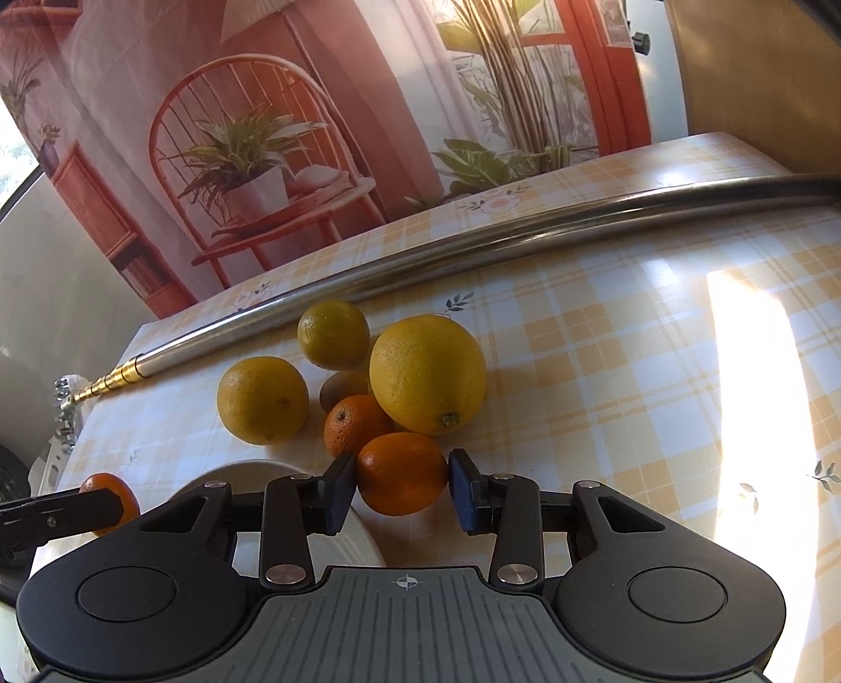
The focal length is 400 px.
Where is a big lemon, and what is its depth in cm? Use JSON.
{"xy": [427, 363], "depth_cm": 16.9}
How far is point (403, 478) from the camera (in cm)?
12.3
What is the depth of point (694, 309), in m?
0.176
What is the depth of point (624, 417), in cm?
16.1
